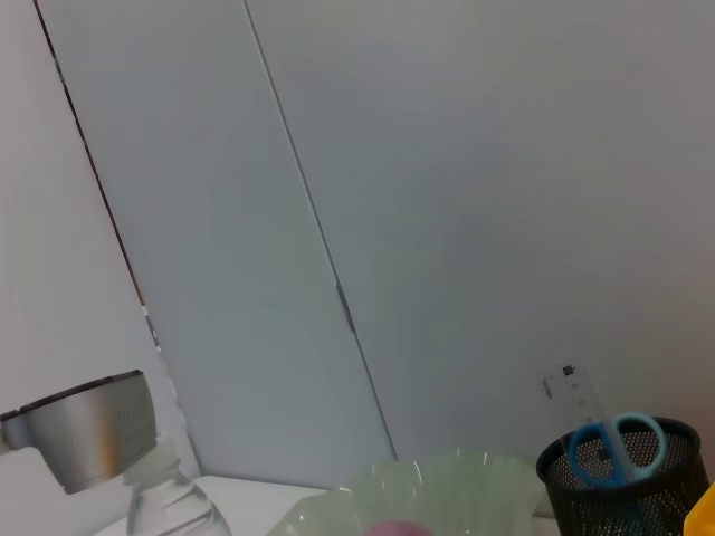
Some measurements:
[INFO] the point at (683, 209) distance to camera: 38.7 cm.
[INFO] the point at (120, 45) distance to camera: 76.4 cm.
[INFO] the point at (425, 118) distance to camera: 49.2 cm.
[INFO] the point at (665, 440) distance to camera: 36.0 cm.
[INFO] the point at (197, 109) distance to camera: 69.2 cm.
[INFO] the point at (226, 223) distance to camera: 71.7 cm.
